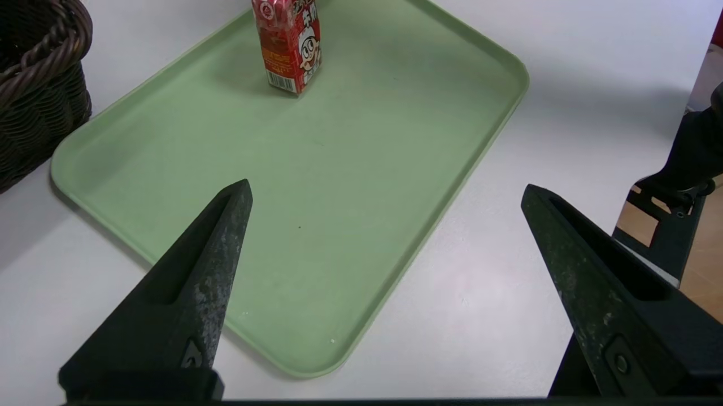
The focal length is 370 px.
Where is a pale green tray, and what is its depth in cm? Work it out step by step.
Pixel: (357, 154)
Opposite edges: (175, 62), (428, 233)
Span in the image = √((428 - 175)² + (233 - 62)²) = 305 px
Actual span ≈ 27.3 cm
Distance = focal length × actual span / span in the image = 370 × 27.3 / 305 = 33.1 cm
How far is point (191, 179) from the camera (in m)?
0.294
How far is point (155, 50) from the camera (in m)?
0.340
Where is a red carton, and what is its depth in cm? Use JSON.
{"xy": [287, 18], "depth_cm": 26.9}
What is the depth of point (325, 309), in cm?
27.0
